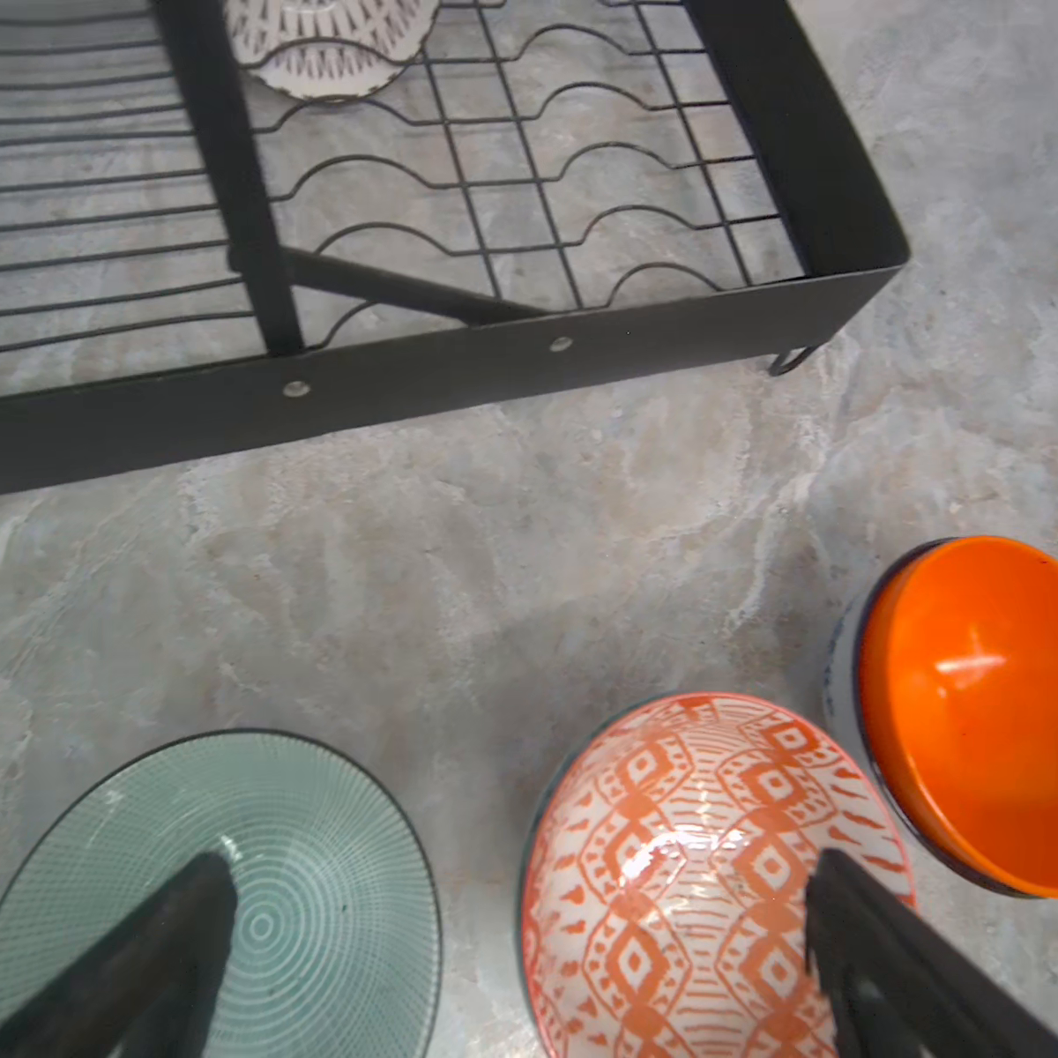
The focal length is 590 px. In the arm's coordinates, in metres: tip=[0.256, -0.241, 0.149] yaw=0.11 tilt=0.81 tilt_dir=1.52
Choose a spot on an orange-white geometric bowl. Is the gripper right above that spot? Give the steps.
Orange-white geometric bowl: at (696, 809)
Where the gripper would land: (456, 811)
Error right in the picture ≈ 0.085 m
Error up in the picture ≈ 0.001 m
Picture right, in the arm's axes = (cos(yaw), sin(yaw)) = (cos(0.11), sin(0.11)) = (0.994, 0.110)
Picture up, in the arm's axes = (-sin(yaw), cos(yaw)) = (-0.110, 0.994)
Move = error right * picture right + error up * picture up = 0.085 * (0.994, 0.110) + 0.001 * (-0.110, 0.994) = (0.084, 0.010) m
Goal = tip + move = (0.256, -0.241) + (0.084, 0.010) = (0.340, -0.231) m
Distance to move = sqrt(0.084^2 + 0.010^2) = 0.085 m
Lined up (within 0.02 m)? 0.085 >= 0.02, so no
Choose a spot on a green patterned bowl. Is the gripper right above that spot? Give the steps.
Green patterned bowl: at (332, 979)
Where the gripper would land: (456, 811)
Error right in the picture ≈ -0.039 m
Error up in the picture ≈ -0.043 m
Picture right, in the arm's axes = (cos(yaw), sin(yaw)) = (cos(0.11), sin(0.11)) = (0.994, 0.110)
Picture up, in the arm's axes = (-sin(yaw), cos(yaw)) = (-0.110, 0.994)
Move = error right * picture right + error up * picture up = -0.039 * (0.994, 0.110) + (-0.043) * (-0.110, 0.994) = (-0.034, -0.047) m
Goal = tip + move = (0.256, -0.241) + (-0.034, -0.047) = (0.222, -0.288) m
Distance to move = sqrt((-0.034)^2 + (-0.047)^2) = 0.058 m
Lined up (within 0.02 m)? 0.058 >= 0.02, so no
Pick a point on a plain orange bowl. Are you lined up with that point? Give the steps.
Plain orange bowl: at (1014, 733)
Where the gripper would land: (456, 811)
Error right in the picture ≈ 0.217 m
Error up in the picture ≈ 0.024 m
Picture right, in the arm's axes = (cos(yaw), sin(yaw)) = (cos(0.11), sin(0.11)) = (0.994, 0.110)
Picture up, in the arm's axes = (-sin(yaw), cos(yaw)) = (-0.110, 0.994)
Move = error right * picture right + error up * picture up = 0.217 * (0.994, 0.110) + 0.024 * (-0.110, 0.994) = (0.213, 0.048) m
Goal = tip + move = (0.256, -0.241) + (0.213, 0.048) = (0.469, -0.193) m
Distance to move = sqrt(0.213^2 + 0.048^2) = 0.218 m
Lined up (within 0.02 m)? 0.218 >= 0.02, so no
